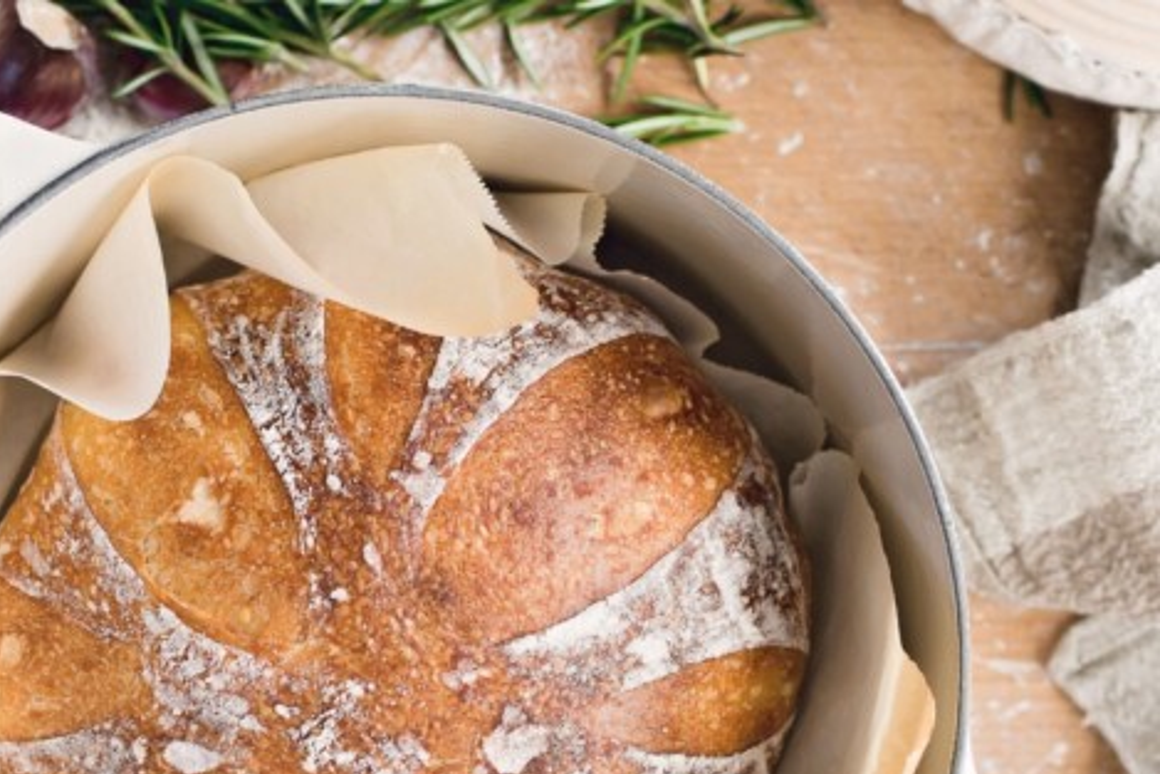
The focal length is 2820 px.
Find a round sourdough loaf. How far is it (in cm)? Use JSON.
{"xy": [392, 676], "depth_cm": 65.5}
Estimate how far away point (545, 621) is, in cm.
65.8
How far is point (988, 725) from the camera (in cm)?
75.7
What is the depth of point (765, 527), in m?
0.684
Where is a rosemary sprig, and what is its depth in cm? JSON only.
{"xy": [673, 122], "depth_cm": 73.1}
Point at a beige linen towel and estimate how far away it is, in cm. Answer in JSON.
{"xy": [1082, 483], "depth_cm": 73.0}
